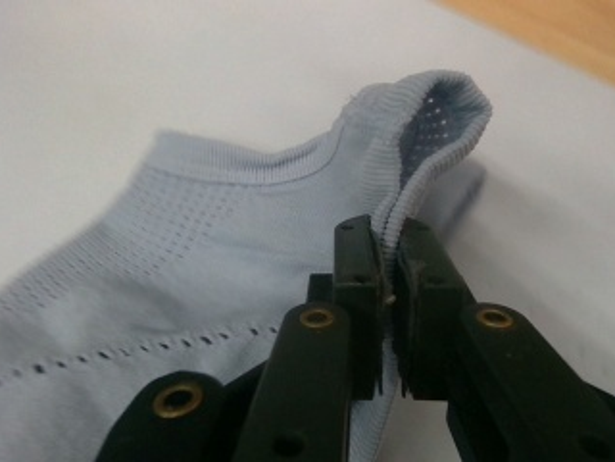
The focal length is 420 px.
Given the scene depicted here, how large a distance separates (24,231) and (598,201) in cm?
22.8

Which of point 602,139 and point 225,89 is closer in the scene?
point 602,139

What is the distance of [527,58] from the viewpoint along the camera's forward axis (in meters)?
0.174

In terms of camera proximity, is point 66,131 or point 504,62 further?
point 66,131

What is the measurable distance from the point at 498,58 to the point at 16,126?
23.1 cm

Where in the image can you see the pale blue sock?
(221, 231)

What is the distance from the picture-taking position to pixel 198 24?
0.223 m

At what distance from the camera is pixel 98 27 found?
23.8 cm

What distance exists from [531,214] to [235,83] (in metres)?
0.142

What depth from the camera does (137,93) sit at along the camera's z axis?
0.209m

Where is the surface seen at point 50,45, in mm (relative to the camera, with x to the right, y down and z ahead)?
(-141, -102, 240)

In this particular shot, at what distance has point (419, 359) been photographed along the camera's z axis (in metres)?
0.076

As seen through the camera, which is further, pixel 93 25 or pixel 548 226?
pixel 93 25

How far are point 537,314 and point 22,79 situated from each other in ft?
0.881

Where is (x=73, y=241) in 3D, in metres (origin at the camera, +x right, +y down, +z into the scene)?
(-0.094, 0.004, 0.177)

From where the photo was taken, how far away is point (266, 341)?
0.363 ft

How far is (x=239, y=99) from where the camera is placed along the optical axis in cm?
19.4

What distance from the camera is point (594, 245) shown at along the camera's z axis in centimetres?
13.5
